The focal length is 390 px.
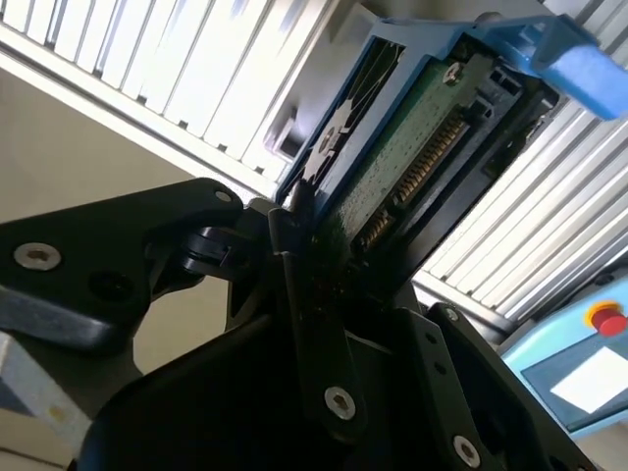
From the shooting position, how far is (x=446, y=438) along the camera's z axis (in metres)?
0.069

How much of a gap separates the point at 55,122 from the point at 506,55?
39.6 centimetres

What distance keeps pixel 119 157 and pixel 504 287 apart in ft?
1.413

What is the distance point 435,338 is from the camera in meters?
0.097

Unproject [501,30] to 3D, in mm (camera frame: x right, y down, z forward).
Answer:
(43, -46, 88)

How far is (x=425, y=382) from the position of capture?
0.080 meters

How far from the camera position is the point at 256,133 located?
1.176 ft

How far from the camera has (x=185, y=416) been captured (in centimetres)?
6.0

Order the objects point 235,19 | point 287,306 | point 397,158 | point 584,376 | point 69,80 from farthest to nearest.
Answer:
point 584,376 → point 69,80 → point 235,19 → point 397,158 → point 287,306

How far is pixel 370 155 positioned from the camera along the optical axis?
12.1 centimetres

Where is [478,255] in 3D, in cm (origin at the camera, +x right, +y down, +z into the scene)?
(17.9, 2.3, 41.8)

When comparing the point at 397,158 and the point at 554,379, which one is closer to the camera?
the point at 397,158

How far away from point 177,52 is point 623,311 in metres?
0.503

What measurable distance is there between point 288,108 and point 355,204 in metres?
0.249

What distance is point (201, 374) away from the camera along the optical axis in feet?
0.224

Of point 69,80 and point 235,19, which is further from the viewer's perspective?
point 69,80

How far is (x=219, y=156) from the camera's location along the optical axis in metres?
0.368
